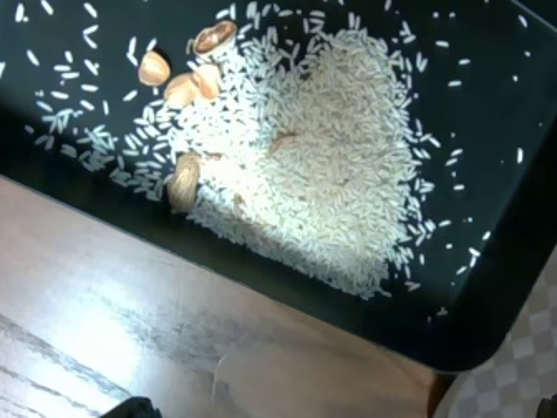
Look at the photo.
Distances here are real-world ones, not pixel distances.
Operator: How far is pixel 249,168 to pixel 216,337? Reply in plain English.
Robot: Roughly 86 millimetres in a straight line.
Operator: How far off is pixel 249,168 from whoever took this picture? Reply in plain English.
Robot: Looks like 254 millimetres.
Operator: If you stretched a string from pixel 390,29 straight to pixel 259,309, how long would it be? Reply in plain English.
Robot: Roughly 149 millimetres in a straight line.
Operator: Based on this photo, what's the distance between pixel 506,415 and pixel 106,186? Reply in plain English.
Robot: That's roughly 243 millimetres.
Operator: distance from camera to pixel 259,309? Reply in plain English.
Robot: Depth: 270 millimetres.
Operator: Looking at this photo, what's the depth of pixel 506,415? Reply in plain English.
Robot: Around 286 millimetres.
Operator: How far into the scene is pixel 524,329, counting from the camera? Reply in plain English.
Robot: Around 280 millimetres.
